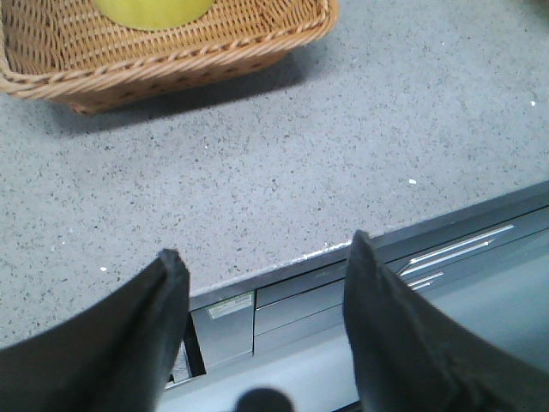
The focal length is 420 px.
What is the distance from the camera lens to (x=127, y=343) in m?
0.077

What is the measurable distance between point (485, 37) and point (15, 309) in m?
0.431

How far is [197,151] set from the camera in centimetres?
32.0

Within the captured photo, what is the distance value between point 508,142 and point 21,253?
1.192ft

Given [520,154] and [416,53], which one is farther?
[416,53]

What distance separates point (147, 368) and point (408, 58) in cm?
35.2

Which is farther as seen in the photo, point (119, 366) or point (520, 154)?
point (520, 154)

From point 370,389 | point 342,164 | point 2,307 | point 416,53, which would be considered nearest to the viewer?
point 370,389

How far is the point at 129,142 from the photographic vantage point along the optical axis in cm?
32.0

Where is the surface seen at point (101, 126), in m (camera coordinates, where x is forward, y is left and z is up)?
(0.325, 0.133, 0.046)

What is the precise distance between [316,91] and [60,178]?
0.207m

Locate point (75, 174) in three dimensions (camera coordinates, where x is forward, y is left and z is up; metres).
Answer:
(0.306, 0.144, 0.009)

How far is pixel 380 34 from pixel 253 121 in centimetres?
15.0

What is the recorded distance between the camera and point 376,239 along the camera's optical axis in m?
0.299

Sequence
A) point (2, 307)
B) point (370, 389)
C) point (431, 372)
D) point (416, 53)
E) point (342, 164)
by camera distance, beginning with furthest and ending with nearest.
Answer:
point (416, 53), point (342, 164), point (2, 307), point (370, 389), point (431, 372)

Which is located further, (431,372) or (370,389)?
(370,389)

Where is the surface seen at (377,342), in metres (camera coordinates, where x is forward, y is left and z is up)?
(0.094, -0.023, -0.035)

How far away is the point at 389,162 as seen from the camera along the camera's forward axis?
32.2cm

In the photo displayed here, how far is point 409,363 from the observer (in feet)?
0.259

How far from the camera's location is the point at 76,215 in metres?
0.291

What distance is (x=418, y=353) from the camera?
0.077 meters

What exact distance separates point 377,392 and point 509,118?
12.61 inches

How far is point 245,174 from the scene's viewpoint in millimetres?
312
